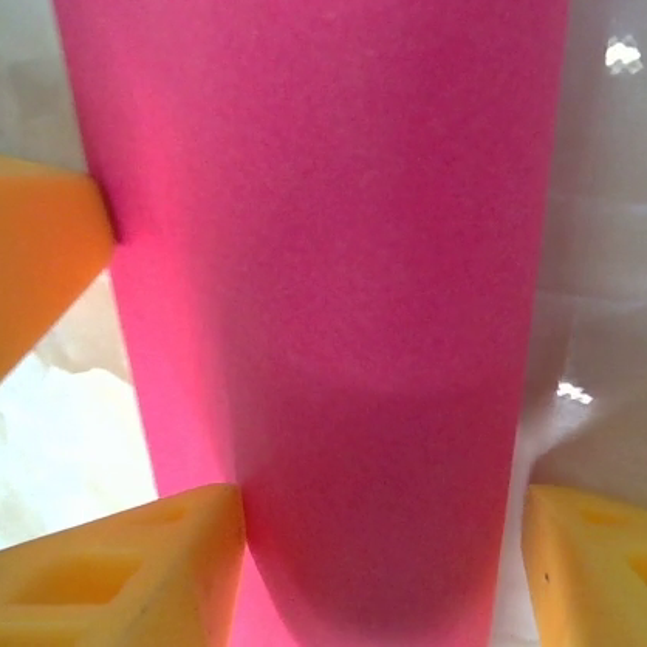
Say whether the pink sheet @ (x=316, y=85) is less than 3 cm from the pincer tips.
no
